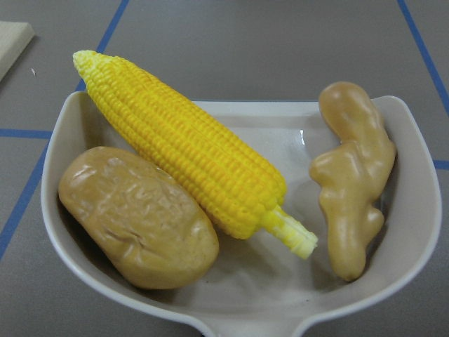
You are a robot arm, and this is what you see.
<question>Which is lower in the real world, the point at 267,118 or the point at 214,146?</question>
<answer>point at 267,118</answer>
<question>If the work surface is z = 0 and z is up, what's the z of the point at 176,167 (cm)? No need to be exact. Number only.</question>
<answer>8</answer>
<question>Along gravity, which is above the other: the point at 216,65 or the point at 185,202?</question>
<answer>point at 185,202</answer>
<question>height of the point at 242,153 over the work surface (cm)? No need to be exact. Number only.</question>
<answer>8</answer>
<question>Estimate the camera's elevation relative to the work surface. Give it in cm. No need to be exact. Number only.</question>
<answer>24</answer>
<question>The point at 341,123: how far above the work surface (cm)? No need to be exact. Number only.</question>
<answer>6</answer>
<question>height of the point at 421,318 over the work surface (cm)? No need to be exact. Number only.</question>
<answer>0</answer>
